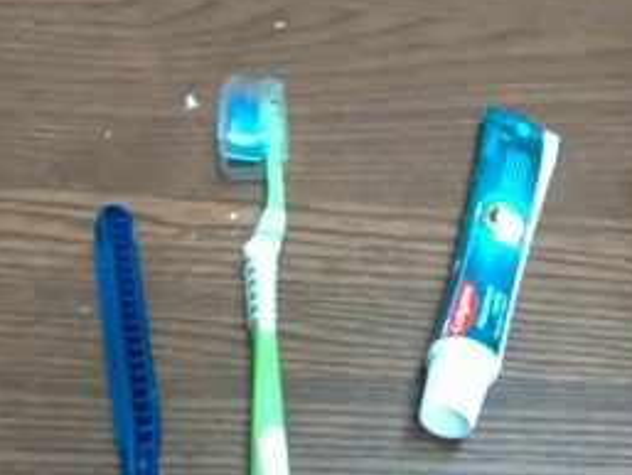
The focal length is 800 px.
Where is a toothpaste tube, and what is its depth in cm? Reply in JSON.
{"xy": [517, 156], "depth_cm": 29.3}
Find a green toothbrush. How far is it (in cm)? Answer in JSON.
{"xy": [249, 94], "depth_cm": 28.8}
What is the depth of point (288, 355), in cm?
24.2
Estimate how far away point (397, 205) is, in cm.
28.6
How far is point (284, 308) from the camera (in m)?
0.25
